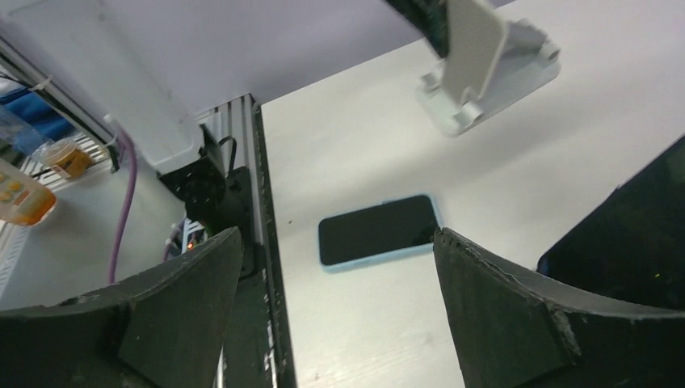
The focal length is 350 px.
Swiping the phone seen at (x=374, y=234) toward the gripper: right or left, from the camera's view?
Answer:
Left.
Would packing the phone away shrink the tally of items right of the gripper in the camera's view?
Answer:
Yes.
